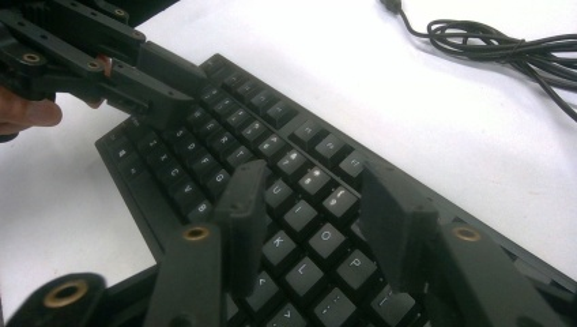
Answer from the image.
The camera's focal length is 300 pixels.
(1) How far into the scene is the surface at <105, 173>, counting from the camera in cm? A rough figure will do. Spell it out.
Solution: twenty-three centimetres
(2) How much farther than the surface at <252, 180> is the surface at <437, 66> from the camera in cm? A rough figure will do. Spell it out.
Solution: thirteen centimetres
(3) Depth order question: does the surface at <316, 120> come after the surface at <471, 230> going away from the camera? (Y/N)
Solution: Y
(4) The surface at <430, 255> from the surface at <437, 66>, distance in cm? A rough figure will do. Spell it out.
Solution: nineteen centimetres
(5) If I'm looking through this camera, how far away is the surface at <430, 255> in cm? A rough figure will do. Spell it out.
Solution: seven centimetres
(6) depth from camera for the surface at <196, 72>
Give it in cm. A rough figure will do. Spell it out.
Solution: nineteen centimetres
